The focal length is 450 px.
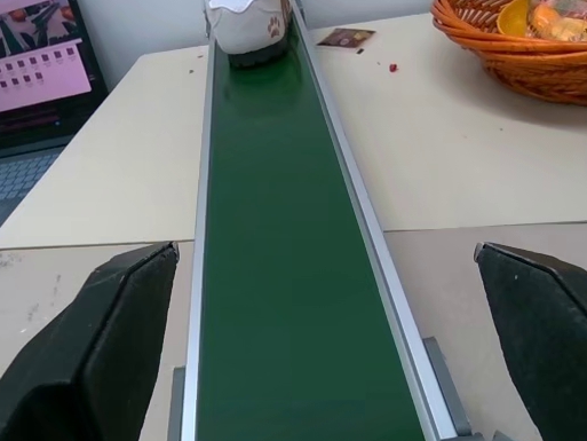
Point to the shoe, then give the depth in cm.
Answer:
(248, 12), 35.5 cm

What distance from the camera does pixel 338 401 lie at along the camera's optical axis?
0.149 meters

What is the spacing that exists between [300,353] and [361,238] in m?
0.064

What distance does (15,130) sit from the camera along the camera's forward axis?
0.669 meters

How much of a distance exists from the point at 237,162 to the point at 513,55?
0.705 feet

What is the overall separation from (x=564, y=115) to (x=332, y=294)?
0.285m

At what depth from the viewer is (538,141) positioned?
339 millimetres

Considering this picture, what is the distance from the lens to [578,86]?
1.100 feet

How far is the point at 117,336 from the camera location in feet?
0.225

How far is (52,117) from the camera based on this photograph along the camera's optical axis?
65.3cm

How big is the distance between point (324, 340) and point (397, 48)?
417mm

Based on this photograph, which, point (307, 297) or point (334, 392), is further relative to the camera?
point (307, 297)

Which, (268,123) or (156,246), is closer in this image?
(156,246)

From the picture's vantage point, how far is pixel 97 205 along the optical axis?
38.3 centimetres

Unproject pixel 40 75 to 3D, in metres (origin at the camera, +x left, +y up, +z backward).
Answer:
(0.358, 0.206, -0.636)

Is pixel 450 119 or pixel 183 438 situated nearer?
pixel 183 438

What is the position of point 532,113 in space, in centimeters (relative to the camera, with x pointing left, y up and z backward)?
(-19.4, 8.6, -36.5)

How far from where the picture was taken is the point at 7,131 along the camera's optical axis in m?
0.671
